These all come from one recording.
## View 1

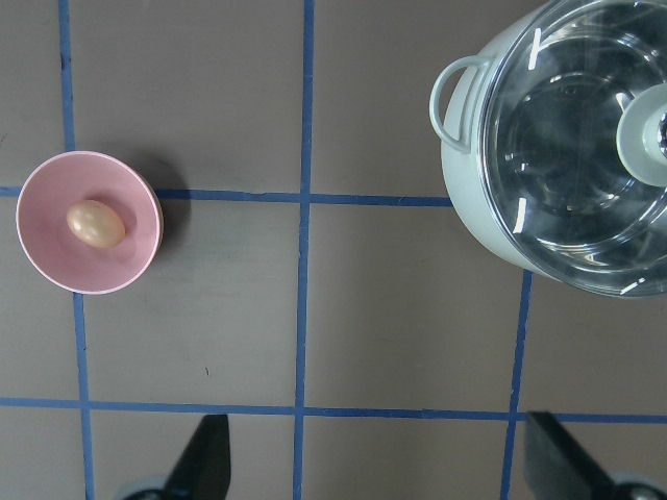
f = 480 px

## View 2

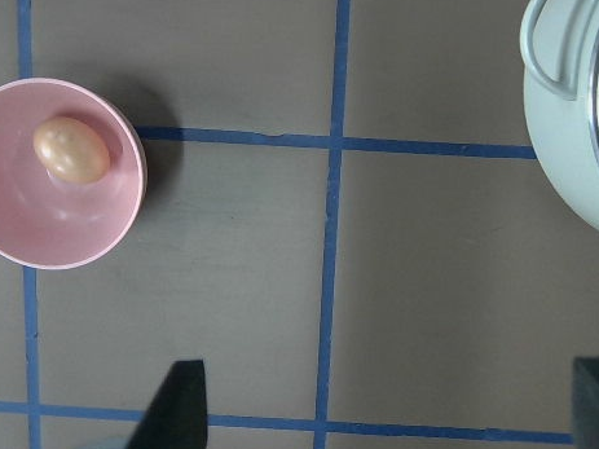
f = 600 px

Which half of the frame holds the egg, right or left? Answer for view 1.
left

